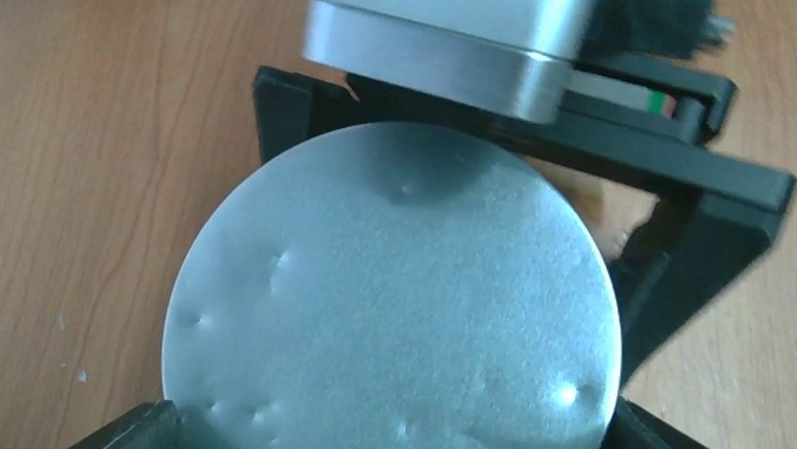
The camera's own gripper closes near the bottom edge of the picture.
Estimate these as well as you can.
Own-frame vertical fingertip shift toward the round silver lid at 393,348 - Up
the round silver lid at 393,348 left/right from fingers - 0.1 centimeters to the right
